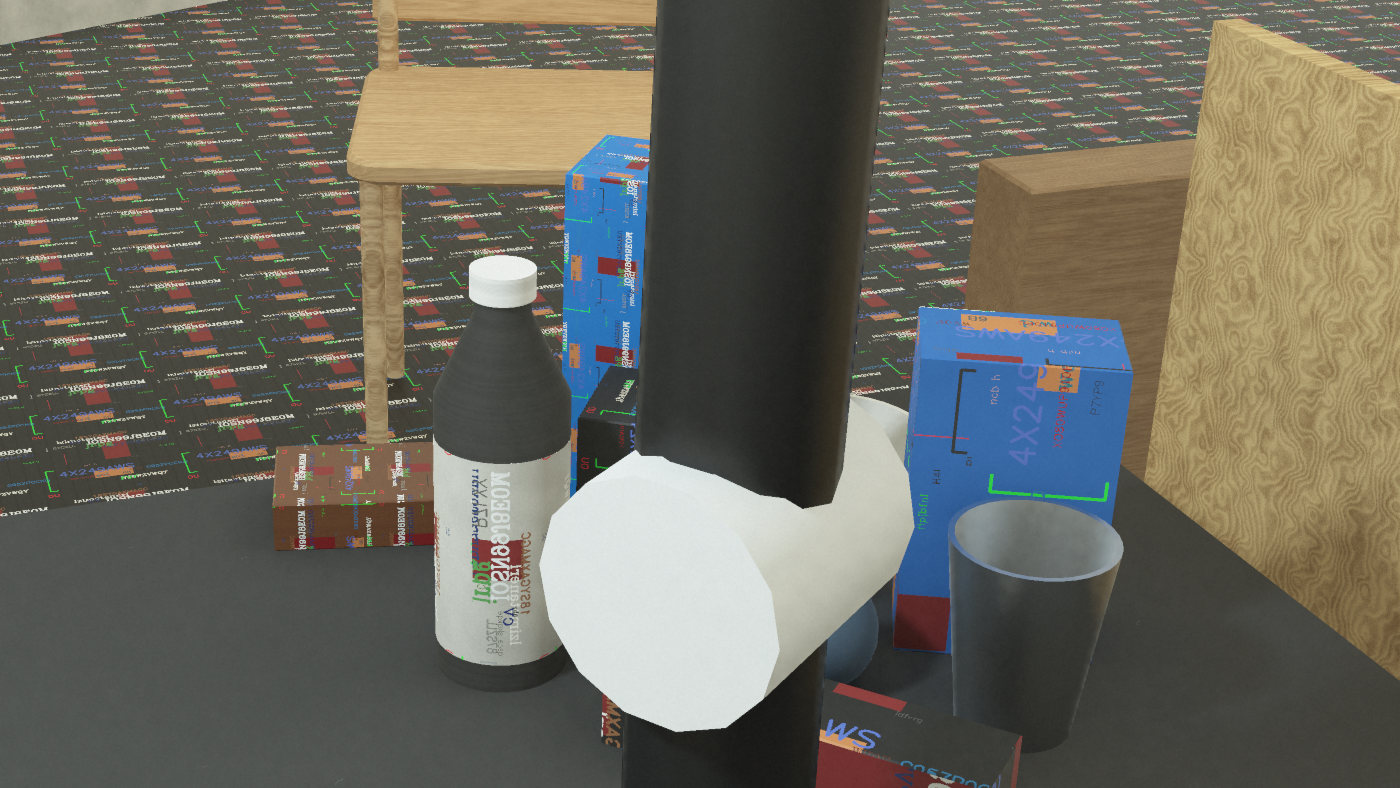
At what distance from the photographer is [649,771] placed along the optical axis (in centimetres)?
72.5

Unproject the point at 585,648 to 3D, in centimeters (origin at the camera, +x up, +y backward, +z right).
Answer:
(-8.6, -69.8, -3.9)

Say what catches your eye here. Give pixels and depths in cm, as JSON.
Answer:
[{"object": "box", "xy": [1002, 436], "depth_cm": 96.2}]

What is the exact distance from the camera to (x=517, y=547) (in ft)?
3.067

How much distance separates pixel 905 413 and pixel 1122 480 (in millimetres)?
132

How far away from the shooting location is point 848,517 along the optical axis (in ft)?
2.271

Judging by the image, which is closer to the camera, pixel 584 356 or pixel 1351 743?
pixel 1351 743

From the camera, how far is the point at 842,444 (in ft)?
2.261

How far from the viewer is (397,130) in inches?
101.19

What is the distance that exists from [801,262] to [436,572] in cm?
38.3

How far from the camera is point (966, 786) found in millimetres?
853

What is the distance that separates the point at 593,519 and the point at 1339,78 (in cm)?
69.2

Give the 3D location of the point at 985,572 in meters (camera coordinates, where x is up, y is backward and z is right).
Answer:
(-0.078, -0.898, 0.125)

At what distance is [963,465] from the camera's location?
97.0 cm

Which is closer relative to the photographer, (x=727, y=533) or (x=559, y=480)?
(x=727, y=533)

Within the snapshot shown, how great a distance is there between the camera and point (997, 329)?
0.982m

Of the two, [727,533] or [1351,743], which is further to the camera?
[1351,743]

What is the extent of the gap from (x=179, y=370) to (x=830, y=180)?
2493 millimetres
